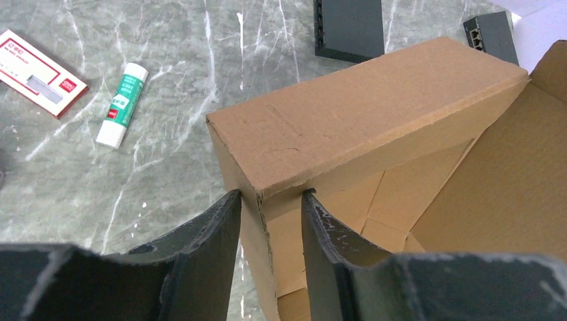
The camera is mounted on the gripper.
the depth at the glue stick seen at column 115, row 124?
~10.2 inches

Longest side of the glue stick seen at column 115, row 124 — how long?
~3.2 inches

